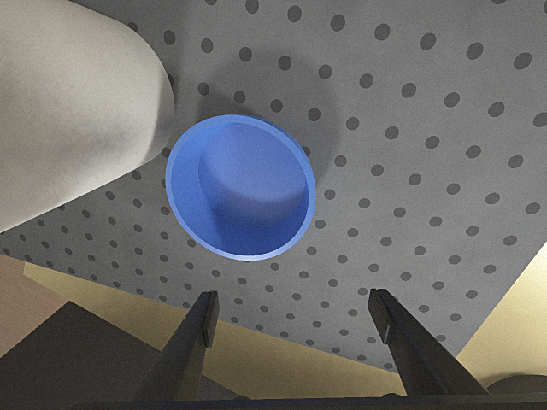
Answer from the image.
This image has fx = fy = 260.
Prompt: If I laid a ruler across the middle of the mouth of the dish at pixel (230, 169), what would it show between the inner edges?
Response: about 10.6 centimeters

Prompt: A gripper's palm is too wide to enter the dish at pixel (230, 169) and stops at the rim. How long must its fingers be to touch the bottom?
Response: about 3.7 centimeters

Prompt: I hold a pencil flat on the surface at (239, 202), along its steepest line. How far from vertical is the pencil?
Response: about 90°

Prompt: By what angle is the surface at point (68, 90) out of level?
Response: about 89°

